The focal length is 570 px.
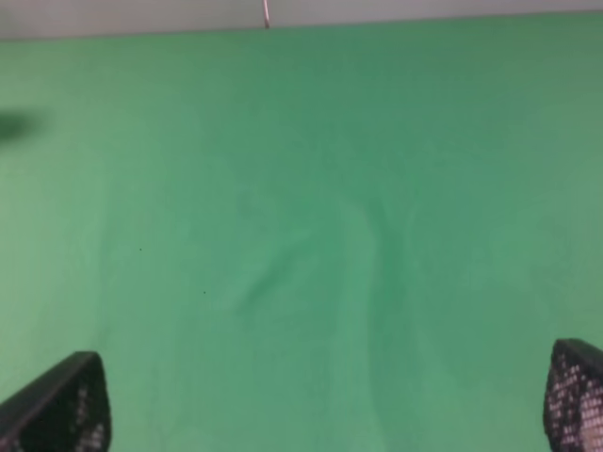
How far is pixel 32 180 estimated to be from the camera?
51.4cm

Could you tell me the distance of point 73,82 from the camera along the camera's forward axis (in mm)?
608

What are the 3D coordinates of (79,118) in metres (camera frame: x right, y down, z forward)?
(-0.220, -0.107, 0.569)

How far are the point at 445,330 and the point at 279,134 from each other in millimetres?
247

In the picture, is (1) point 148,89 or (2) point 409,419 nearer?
(2) point 409,419

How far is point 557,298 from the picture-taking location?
40.6cm

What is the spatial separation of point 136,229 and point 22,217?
0.329ft

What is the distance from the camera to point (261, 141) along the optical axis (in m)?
0.535

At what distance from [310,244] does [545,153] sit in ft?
0.741

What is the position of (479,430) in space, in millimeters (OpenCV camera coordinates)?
(105, 123, 348)

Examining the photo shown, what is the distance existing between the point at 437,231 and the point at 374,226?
0.049 meters

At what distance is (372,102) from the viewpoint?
0.565 metres

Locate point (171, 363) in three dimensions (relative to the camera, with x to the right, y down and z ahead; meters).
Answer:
(-0.089, 0.092, 0.389)

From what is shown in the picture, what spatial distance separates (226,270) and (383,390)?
149 millimetres

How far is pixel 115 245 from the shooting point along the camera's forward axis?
460mm

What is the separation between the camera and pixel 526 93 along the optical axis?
0.560 m

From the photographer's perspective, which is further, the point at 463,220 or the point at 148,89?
the point at 148,89

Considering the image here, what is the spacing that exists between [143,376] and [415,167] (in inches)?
11.04

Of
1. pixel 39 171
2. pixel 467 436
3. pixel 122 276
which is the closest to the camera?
pixel 467 436

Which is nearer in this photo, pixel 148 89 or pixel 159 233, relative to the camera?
pixel 159 233

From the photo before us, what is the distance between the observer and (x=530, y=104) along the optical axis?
1.801 feet

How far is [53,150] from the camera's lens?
21.25 inches

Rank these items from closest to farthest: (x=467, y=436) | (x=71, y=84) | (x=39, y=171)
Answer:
(x=467, y=436) → (x=39, y=171) → (x=71, y=84)
